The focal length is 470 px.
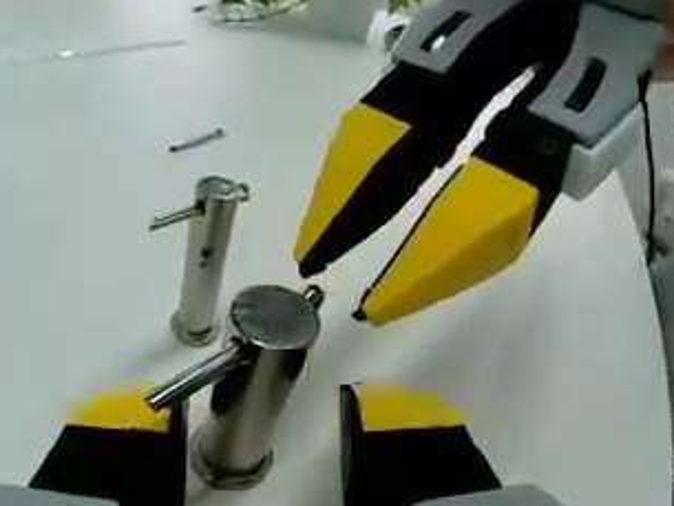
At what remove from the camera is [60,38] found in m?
0.43

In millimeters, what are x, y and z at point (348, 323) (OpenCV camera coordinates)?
(5, 31, 201)

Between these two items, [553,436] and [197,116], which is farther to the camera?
[197,116]

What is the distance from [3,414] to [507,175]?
0.16 metres

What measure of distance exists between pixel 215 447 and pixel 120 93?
1.050ft

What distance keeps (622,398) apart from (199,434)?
0.671ft

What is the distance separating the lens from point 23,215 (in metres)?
0.19

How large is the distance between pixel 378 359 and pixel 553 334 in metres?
0.11

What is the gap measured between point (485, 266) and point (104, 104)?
315 millimetres

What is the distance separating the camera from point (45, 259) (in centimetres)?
17.1

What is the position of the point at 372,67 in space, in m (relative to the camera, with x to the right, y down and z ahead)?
(0.059, -0.275, 0.663)

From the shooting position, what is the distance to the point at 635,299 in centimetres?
29.2

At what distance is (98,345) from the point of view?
0.15 metres

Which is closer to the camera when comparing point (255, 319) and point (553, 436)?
point (255, 319)

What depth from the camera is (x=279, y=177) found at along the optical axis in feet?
0.95

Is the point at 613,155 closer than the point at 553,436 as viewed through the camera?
Yes

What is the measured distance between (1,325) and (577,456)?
233 mm

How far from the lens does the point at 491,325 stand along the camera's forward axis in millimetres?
227

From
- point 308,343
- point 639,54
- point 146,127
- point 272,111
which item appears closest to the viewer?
point 308,343

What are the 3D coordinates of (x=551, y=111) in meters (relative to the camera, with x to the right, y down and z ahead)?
(0.061, -0.036, 0.117)

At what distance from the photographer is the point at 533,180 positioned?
0.11 meters

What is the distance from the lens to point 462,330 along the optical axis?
218 millimetres

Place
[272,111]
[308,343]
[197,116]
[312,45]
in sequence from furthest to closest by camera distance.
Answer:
1. [312,45]
2. [272,111]
3. [197,116]
4. [308,343]
